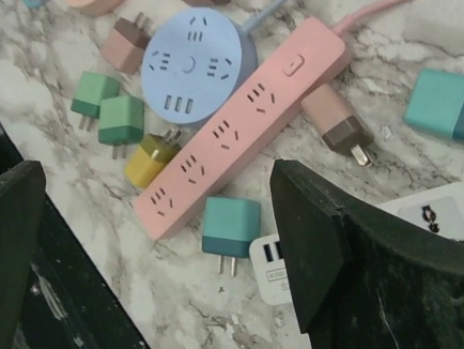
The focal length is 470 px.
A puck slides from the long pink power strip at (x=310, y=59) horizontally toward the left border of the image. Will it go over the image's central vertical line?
yes
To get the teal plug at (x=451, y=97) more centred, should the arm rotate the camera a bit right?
yes
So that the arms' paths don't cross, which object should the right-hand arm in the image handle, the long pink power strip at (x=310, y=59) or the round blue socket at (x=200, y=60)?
the long pink power strip
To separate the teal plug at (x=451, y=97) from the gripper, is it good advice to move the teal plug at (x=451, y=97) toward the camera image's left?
no
